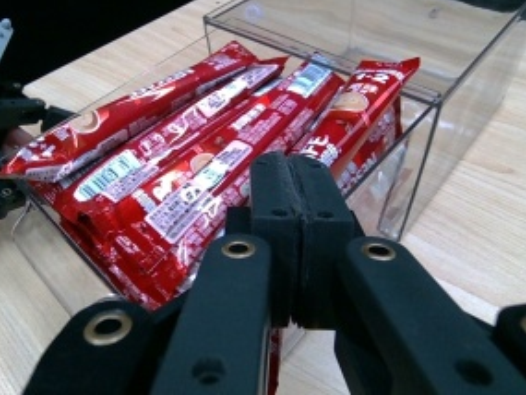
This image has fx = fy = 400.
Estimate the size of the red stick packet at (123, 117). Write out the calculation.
Physical span ≈ 14.3 cm
Edge pixels: (13, 177), (247, 50)
Apparent span = √((247 - 13)² + (177 - 50)²) = 266 px
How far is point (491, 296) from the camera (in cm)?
22.6
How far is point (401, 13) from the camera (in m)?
0.36
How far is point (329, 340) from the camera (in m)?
0.22
